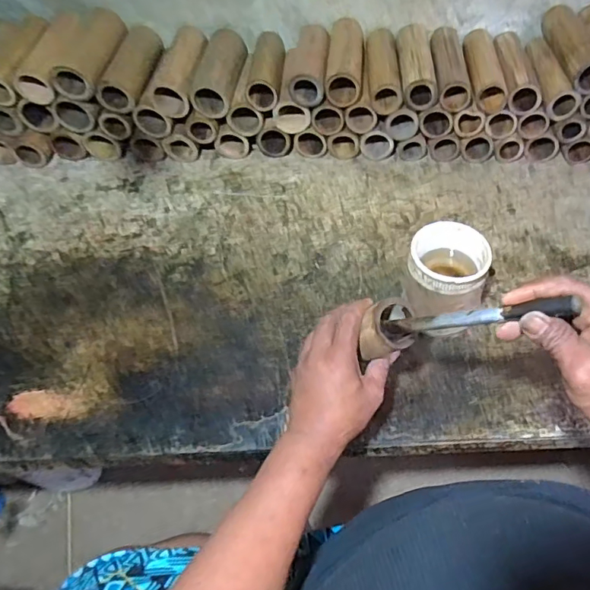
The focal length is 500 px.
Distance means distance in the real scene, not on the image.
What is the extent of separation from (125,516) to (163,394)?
58.3cm

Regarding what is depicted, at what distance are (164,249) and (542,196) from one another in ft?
1.995

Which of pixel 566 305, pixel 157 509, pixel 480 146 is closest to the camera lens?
pixel 566 305

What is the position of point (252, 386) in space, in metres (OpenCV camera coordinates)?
(-0.043, 0.115, 0.646)

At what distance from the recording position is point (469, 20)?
2.714ft

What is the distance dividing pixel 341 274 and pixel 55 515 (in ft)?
2.776

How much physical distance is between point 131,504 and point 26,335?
1.729 ft

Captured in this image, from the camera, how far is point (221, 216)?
82.5 centimetres

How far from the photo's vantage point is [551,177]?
31.70 inches

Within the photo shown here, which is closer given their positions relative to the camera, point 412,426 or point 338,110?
point 412,426

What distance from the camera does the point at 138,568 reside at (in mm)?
577

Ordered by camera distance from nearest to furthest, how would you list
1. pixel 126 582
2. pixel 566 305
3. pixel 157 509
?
1. pixel 566 305
2. pixel 126 582
3. pixel 157 509

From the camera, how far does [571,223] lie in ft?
2.389

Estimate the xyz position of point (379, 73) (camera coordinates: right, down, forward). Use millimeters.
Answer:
(142, -349, 783)

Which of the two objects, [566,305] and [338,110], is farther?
[338,110]

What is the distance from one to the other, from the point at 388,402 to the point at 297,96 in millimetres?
498

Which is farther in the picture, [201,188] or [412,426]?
[201,188]

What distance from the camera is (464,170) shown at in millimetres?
833

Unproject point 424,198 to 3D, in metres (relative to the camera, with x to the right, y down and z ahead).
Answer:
(0.220, -0.158, 0.799)

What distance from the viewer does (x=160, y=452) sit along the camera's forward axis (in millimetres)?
615

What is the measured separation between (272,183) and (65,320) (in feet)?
1.191

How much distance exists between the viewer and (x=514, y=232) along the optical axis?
73.1 cm

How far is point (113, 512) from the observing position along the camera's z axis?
111.2 cm
